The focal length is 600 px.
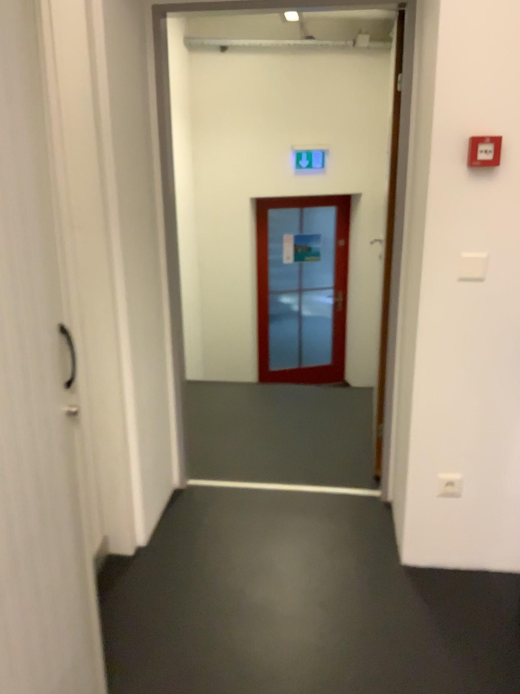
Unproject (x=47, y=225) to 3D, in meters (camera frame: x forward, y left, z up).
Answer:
(1.22, 0.44, 0.25)

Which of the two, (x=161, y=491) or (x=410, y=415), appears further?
(x=161, y=491)

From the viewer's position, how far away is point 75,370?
72.1 inches

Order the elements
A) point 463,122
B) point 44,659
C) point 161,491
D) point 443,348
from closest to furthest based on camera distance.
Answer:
point 44,659
point 463,122
point 443,348
point 161,491

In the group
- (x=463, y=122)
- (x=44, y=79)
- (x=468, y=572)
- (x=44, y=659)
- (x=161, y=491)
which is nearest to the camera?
(x=44, y=79)

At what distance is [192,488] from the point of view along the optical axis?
9.17 feet

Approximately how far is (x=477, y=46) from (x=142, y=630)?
2.10 m

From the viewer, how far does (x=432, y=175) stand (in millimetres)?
1860

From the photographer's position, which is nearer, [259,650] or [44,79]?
[44,79]

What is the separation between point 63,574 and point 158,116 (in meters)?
1.60

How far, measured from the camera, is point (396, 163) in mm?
2287

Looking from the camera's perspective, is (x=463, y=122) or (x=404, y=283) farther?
(x=404, y=283)

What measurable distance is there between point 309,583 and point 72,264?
1.41 m

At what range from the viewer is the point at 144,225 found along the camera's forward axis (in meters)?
2.26

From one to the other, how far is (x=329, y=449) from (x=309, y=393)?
0.79 meters

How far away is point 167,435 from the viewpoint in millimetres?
2683

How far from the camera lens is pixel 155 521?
255 centimetres

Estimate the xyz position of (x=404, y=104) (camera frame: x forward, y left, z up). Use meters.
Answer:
(2.16, -0.53, 0.88)

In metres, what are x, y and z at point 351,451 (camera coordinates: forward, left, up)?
(3.14, -0.48, -0.55)

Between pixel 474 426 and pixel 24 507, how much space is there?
5.01 ft

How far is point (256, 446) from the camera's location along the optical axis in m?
3.22

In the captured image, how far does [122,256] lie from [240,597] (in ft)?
4.20

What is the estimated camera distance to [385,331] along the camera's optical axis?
2.60m
